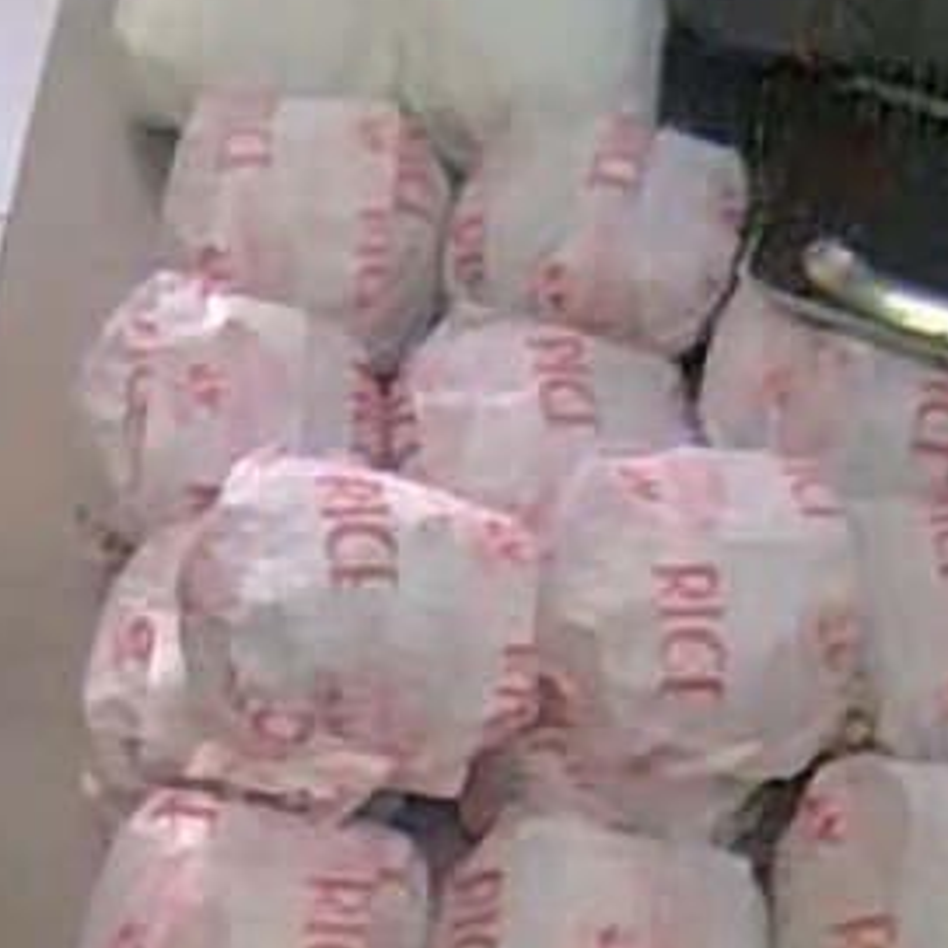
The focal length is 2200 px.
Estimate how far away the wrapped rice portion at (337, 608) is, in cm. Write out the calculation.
Edges: (179, 628), (537, 628)
Real size: about 8.8 cm
Size in the image = 537 - 179 = 358 px
Depth = focal length * real size / size in the image = 2200 * 8.8 / 358 = 54.1 cm
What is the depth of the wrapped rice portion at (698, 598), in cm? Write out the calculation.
Edges: (698, 444), (698, 782)
Real size: about 8.4 cm
Size in the image = 782 - 444 = 338 px
Depth = focal length * real size / size in the image = 2200 * 8.4 / 338 = 54.7 cm
